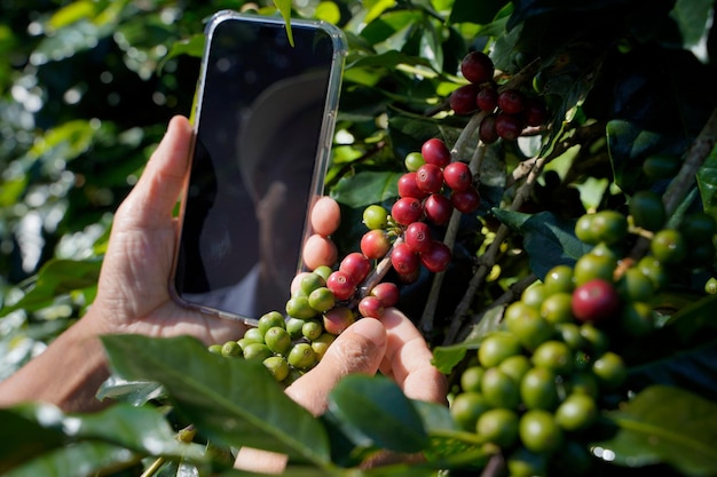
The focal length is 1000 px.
<question>If I'm looking through this camera, how far away is the cluster of coffee cherries at pixel (310, 319) in metres?</question>
<answer>0.43</answer>
<question>How far away does the smartphone sit from the point where this was shot in metres?</question>
<answer>0.55</answer>
<question>If I'm looking through this camera, how far away is pixel (398, 23) in metres?</question>
<answer>0.53</answer>
<question>Where along the depth axis is pixel (684, 376), counting from the camera in metres?</question>
<answer>0.33</answer>
